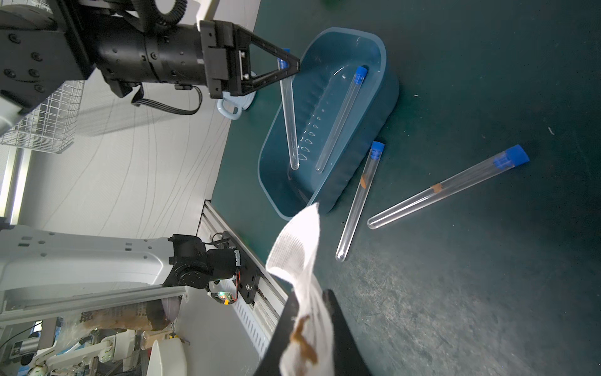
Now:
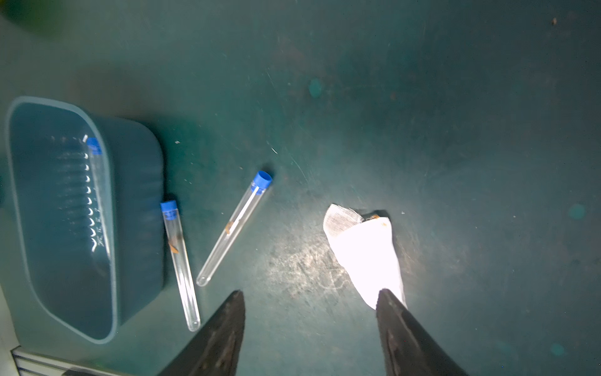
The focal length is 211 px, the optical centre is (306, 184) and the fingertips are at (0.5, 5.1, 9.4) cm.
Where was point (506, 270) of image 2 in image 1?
out of view
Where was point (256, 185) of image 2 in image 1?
[508, 158]
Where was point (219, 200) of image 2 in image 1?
[433, 161]
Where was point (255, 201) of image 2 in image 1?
[491, 174]
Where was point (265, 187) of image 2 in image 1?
[515, 165]
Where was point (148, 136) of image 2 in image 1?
[398, 80]
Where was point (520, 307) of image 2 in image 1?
out of view
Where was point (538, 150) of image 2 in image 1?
out of view
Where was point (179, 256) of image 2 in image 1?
[363, 193]
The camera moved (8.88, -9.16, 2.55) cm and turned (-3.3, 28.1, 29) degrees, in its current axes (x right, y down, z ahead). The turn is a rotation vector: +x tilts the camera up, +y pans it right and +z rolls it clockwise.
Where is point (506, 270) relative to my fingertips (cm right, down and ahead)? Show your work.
In image 1: out of view, so can't triangulate
Depth ≈ 16.3 cm
Right of the camera ≈ 15.5 cm
Down from the camera ≈ 6.3 cm
Offset = (right, down, depth) - fingertips = (15.5, 6.3, 16.3) - (0.5, 5.1, 9.4) = (15.0, 1.2, 6.9) cm
If I closed now, would that point be between the fingertips? no
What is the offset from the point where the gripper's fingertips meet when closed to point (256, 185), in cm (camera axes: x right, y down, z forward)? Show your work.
In image 1: (508, 158)
Lens distortion: small
With the camera's turn undone = (508, 158) rotated by (3.3, -28.1, -29) degrees = (340, 102)
Disparity in x = 340 - 256 = 84 px
Pixels from centre = 340 - 306 = 34 px
Depth = (focal length * move right - pixels from centre * move ahead) / disparity = (211 * 8.88 - 34 * 2.55) / 84 = (1873.68 - 86.7) / 84 = 1786.98 / 84 = 21.3 cm
Right of the camera = (x - centre x) * depth / focal length = (256 - 306) * 21.3 / 211 = -5.0 cm
Down from the camera = (y - centre y) * depth / focal length = (185 - 184) * 21.3 / 211 = 0.1 cm
Offset = (right, down, depth) - fingertips = (-5.0, 0.1, 21.3) - (0.5, 5.1, 9.4) = (-5.5, -5.0, 11.9) cm
If I closed now, would that point be between the fingertips? no
